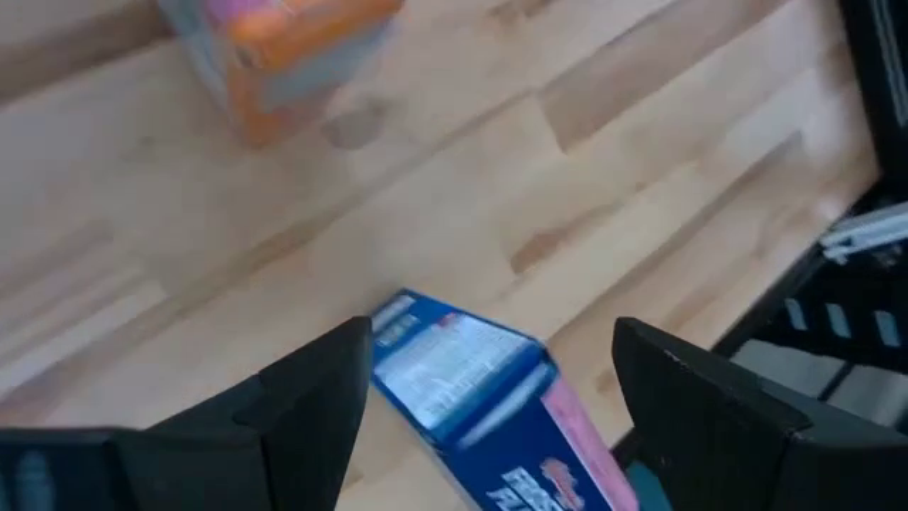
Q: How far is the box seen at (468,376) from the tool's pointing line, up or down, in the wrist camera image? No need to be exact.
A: Just 2 centimeters down.
